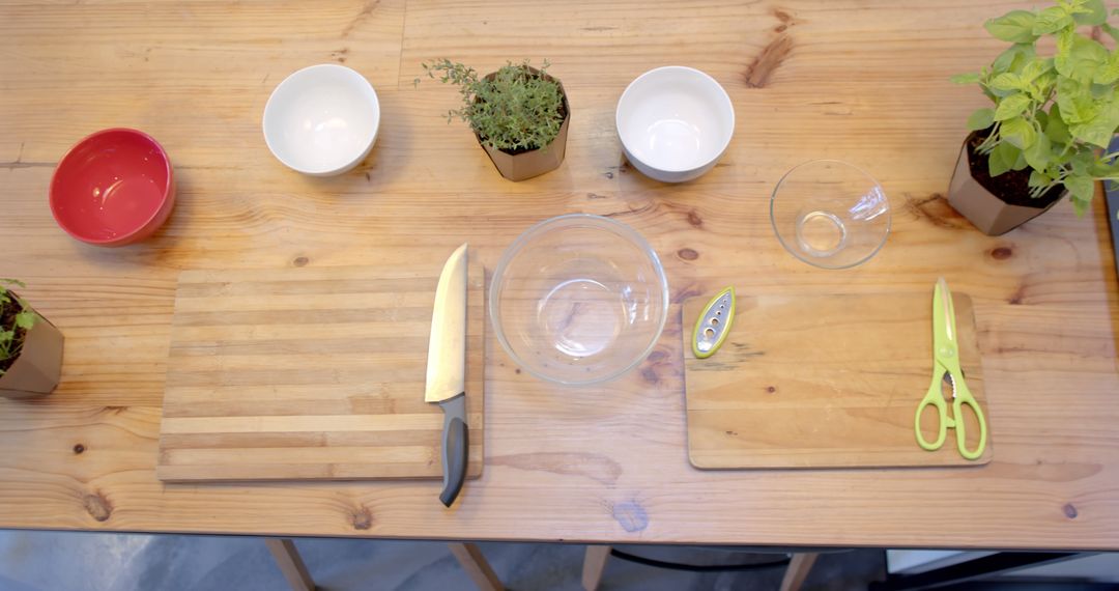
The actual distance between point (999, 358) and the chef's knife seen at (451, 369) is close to 25 inches.
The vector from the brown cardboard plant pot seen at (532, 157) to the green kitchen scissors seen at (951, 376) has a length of 22 inches.
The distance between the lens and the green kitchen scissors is 39 inches.
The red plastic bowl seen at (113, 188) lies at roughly 44 inches from the camera.
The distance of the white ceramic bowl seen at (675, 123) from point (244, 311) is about 23 inches.
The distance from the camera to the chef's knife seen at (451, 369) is 39 inches.
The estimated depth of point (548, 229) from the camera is 41 inches.
